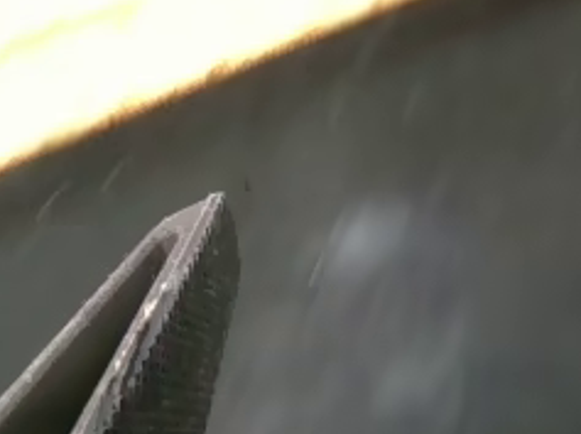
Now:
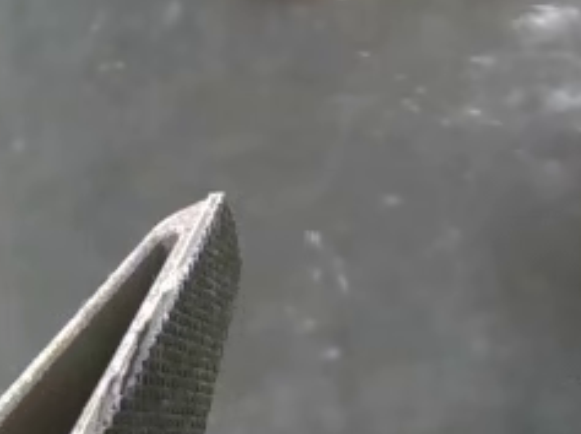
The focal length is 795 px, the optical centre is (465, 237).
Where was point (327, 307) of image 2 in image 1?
out of view
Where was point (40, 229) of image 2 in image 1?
out of view
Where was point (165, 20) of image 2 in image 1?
out of view
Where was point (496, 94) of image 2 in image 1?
[303, 381]
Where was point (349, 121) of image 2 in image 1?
out of view
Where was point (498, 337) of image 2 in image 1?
out of view
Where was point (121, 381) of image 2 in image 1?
on the gripper
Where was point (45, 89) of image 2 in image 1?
out of view
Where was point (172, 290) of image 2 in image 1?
on the gripper
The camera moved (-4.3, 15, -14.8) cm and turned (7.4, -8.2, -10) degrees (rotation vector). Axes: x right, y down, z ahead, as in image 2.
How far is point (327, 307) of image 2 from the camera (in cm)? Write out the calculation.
In image 1: out of view, so can't triangulate
Depth by eye ≈ 37.7 cm
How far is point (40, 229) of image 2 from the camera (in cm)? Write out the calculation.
In image 1: out of view, so can't triangulate
Depth by eye ≈ 41.0 cm
